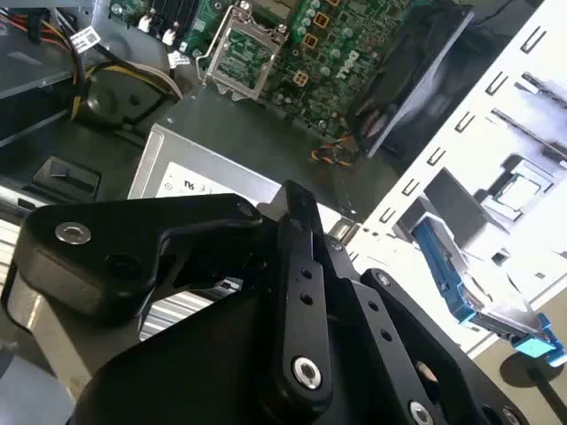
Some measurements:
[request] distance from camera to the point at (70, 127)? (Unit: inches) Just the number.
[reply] 13.0
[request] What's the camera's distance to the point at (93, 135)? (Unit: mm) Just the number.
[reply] 355
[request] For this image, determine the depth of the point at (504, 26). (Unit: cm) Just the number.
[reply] 18.0
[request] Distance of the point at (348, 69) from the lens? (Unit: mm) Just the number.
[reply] 318
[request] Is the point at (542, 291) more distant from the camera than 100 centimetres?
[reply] no
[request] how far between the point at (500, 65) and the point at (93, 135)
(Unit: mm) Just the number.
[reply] 352
